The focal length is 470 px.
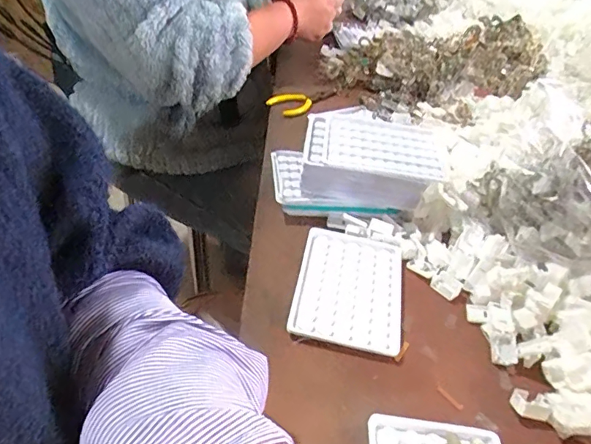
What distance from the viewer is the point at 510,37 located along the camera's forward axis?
82.1 centimetres

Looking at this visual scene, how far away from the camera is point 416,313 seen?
0.43 metres

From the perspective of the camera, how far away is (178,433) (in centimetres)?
20.8

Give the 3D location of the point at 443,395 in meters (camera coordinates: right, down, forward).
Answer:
(0.117, 0.137, 0.371)

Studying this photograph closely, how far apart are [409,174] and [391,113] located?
0.894 ft

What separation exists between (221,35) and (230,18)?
1.12 inches

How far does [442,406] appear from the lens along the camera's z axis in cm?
36.5

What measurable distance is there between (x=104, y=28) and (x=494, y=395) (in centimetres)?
63.6

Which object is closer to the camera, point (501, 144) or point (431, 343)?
point (431, 343)

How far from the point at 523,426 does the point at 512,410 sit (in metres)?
0.01

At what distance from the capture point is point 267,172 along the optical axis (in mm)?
542

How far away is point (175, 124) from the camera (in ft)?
2.60

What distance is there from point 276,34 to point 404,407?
62.1cm

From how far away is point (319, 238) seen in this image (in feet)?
1.57

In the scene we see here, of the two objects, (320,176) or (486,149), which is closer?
(320,176)

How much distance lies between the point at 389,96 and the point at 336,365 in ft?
1.56

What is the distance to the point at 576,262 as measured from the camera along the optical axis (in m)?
0.40

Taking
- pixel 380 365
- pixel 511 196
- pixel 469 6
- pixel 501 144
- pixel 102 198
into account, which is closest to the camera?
pixel 102 198

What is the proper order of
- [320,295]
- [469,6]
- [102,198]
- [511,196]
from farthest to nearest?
[469,6] > [511,196] > [320,295] > [102,198]

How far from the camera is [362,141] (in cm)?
50.3

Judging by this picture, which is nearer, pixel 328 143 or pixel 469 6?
pixel 328 143

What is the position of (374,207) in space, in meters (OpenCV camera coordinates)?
(0.084, -0.015, 0.494)

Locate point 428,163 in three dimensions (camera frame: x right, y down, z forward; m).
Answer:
(0.139, -0.061, 0.486)
